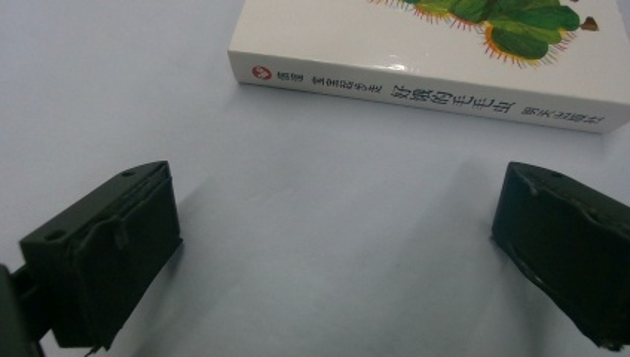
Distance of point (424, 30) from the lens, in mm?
110 millimeters
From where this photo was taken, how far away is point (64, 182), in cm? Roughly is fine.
10 centimeters
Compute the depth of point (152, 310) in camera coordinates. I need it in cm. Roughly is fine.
9 centimeters
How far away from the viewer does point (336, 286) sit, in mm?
93 millimeters
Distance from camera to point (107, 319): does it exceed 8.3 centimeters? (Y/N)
N
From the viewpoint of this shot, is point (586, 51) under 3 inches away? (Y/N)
N
